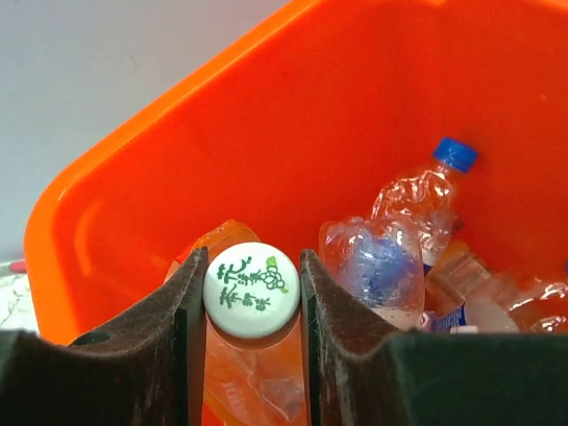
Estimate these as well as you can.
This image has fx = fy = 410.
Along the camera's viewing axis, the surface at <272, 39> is twenty-five centimetres out.
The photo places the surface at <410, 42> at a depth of twenty-eight centimetres.
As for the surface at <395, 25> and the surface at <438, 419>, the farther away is the surface at <395, 25>.
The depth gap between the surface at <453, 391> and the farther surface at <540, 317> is twenty-five centimetres.
